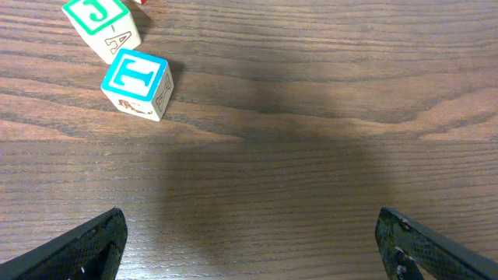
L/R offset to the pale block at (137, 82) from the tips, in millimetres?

Best guess: 65 mm left.

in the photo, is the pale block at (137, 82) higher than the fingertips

Yes.

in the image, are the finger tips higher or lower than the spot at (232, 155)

In the image, the finger tips appear lower than the spot at (232, 155).

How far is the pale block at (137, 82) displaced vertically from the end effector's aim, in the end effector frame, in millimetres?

A correction of 40 mm up.

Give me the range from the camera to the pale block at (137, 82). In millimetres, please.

Roughly 149 mm from the viewpoint.

